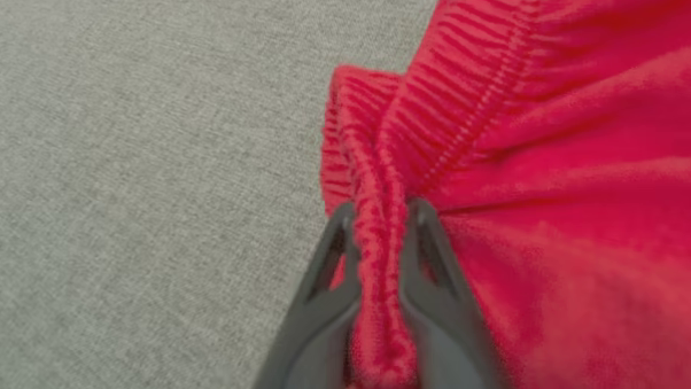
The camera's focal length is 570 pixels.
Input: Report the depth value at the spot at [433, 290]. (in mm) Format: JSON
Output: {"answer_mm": 82}
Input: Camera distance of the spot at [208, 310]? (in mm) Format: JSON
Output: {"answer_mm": 153}
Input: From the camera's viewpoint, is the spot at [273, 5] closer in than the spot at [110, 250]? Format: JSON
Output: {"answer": false}
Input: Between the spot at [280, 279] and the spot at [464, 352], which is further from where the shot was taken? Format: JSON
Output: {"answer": "spot at [280, 279]"}
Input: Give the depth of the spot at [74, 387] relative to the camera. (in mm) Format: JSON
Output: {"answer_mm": 161}
